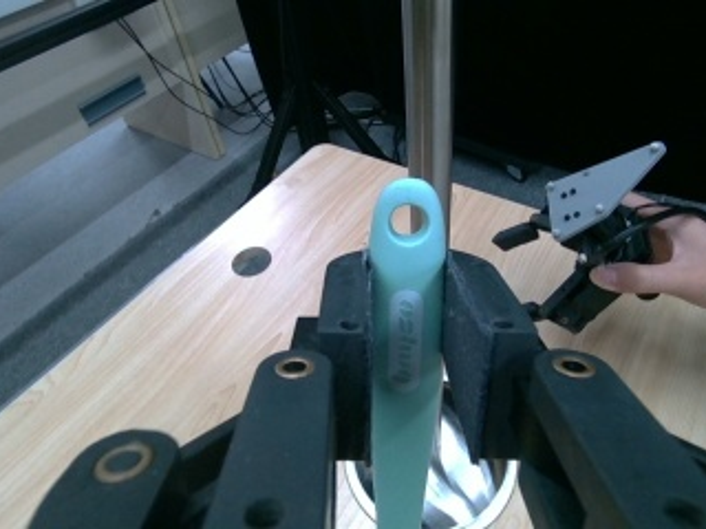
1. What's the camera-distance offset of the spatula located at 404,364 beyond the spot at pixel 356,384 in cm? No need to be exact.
4 centimetres
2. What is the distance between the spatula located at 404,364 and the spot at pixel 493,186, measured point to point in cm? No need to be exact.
162 centimetres
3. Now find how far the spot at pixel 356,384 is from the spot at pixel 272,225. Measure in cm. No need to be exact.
57 centimetres
